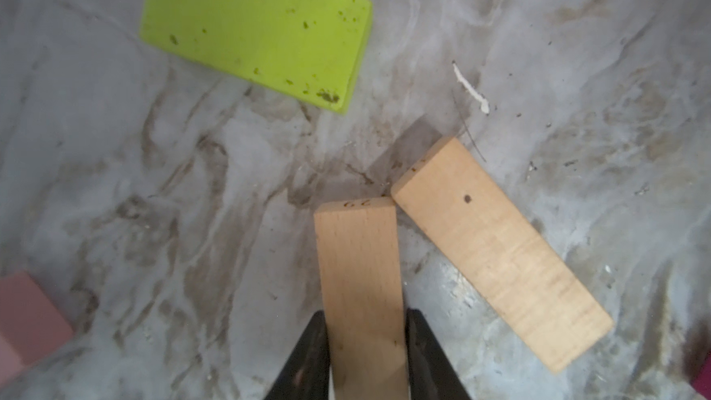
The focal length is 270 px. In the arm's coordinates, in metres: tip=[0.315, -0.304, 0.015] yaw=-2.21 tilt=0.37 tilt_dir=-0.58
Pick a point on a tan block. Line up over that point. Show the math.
Tan block: at (361, 262)
Going straight down, the gripper lands at: (368, 331)
Error right in the image ≈ -0.002 m
Error up in the image ≈ 0.027 m
Image right, in the arm's axes = (cos(yaw), sin(yaw)) = (cos(-2.21), sin(-2.21)) = (-0.597, -0.803)
Image up, in the arm's axes = (-sin(yaw), cos(yaw)) = (0.803, -0.597)
Move = error right * image right + error up * image up = -0.002 * (-0.597, -0.803) + 0.027 * (0.803, -0.597) = (0.023, -0.015) m
New position = tip + move = (0.315, -0.304) + (0.023, -0.015) = (0.338, -0.319) m
Distance to move = sqrt(0.023^2 + (-0.015)^2) = 0.027 m
Lined up already (within 0.02 m)? 0.027 >= 0.02, so no
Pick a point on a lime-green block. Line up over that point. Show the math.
Lime-green block: at (252, 19)
Going straight down, the gripper lands at: (368, 331)
Error right in the image ≈ -0.032 m
Error up in the image ≈ 0.092 m
Image right, in the arm's axes = (cos(yaw), sin(yaw)) = (cos(-2.21), sin(-2.21)) = (-0.597, -0.803)
Image up, in the arm's axes = (-sin(yaw), cos(yaw)) = (0.803, -0.597)
Move = error right * image right + error up * image up = -0.032 * (-0.597, -0.803) + 0.092 * (0.803, -0.597) = (0.093, -0.029) m
New position = tip + move = (0.315, -0.304) + (0.093, -0.029) = (0.408, -0.333) m
Distance to move = sqrt(0.093^2 + (-0.029)^2) = 0.097 m
Lined up already (within 0.02 m)? 0.097 >= 0.02, so no
